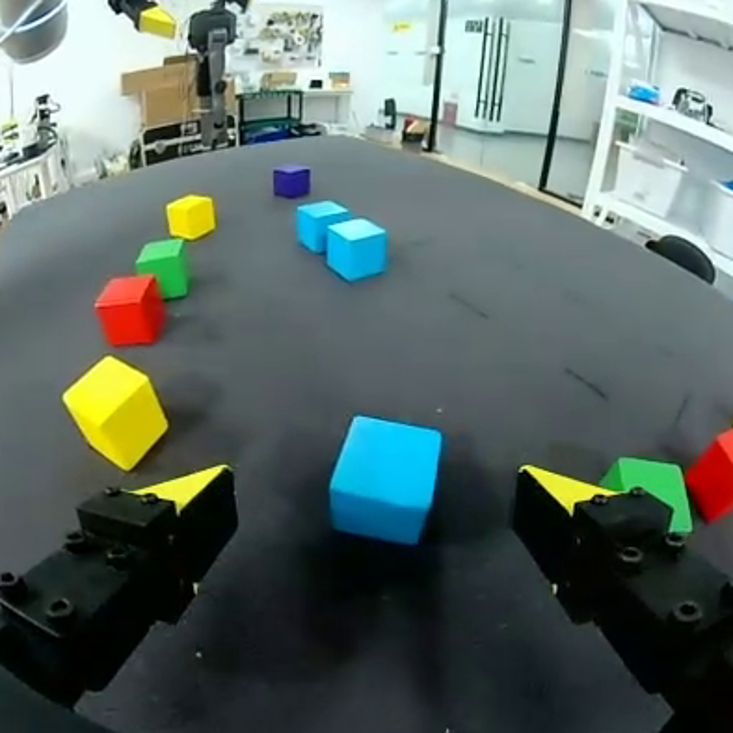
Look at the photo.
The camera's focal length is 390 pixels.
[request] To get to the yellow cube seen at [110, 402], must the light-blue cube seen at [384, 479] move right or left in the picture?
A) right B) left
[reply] B
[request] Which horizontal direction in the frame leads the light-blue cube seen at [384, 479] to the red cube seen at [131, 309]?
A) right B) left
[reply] B
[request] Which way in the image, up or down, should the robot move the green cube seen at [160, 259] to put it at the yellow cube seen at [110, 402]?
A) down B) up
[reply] A
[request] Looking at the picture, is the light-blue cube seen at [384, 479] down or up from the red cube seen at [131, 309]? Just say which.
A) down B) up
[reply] A
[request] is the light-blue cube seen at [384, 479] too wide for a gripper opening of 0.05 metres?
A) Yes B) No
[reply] B
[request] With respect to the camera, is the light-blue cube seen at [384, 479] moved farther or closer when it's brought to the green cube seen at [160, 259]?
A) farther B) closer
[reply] A
